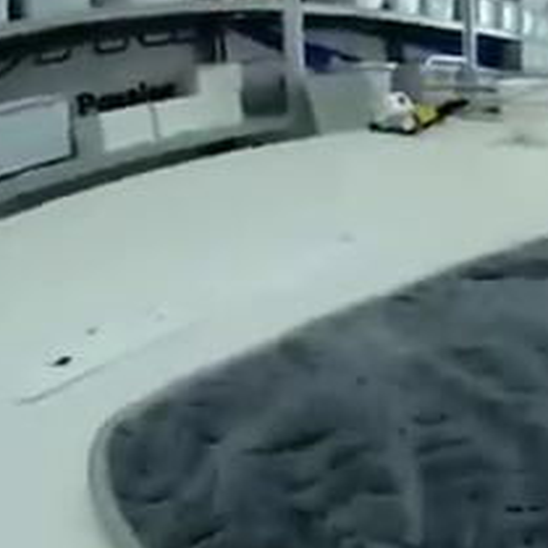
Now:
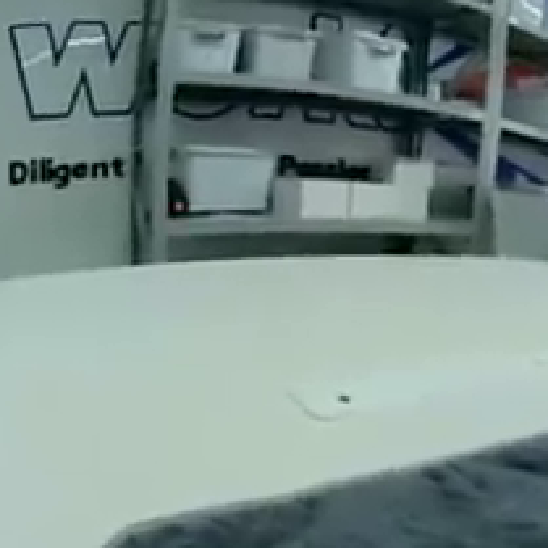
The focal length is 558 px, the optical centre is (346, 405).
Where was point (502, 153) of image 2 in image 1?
[309, 38]
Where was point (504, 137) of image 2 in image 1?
[309, 21]
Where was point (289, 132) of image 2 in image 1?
[82, 70]
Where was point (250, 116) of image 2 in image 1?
[37, 65]
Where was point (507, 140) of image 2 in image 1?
[312, 23]
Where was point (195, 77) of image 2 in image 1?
out of view
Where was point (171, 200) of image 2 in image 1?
out of view
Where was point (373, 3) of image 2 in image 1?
out of view
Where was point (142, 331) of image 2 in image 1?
out of view
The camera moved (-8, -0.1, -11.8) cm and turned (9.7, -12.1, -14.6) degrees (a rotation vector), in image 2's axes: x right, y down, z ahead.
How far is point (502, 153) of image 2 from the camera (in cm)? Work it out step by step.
Same point in image 1: (309, 38)
Lens distortion: too large to triangulate
Depth ≈ 325.5 cm
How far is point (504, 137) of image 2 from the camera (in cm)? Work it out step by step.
Same point in image 1: (309, 21)
Lens distortion: too large to triangulate
Depth ≈ 320.9 cm
